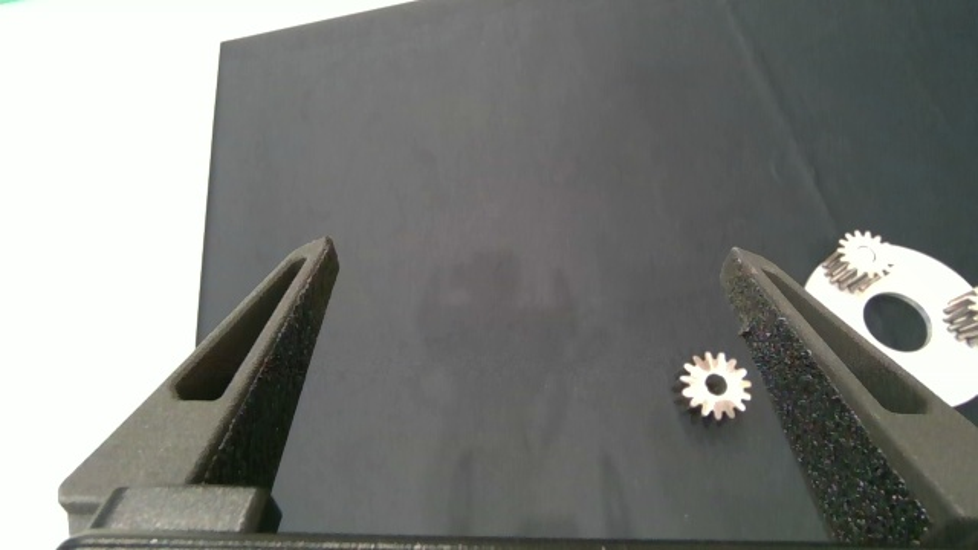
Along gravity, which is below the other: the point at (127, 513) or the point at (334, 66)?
The point at (334, 66)
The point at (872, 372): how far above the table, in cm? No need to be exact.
About 32 centimeters
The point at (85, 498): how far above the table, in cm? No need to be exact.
About 35 centimeters
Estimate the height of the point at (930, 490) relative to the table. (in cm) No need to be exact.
About 34 centimeters
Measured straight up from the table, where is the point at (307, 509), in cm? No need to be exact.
About 0 centimeters
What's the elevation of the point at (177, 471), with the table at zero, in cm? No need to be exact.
About 35 centimeters
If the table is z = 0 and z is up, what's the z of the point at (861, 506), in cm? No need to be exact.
About 32 centimeters
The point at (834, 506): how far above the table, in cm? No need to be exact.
About 32 centimeters
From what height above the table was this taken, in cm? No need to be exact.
About 41 centimeters
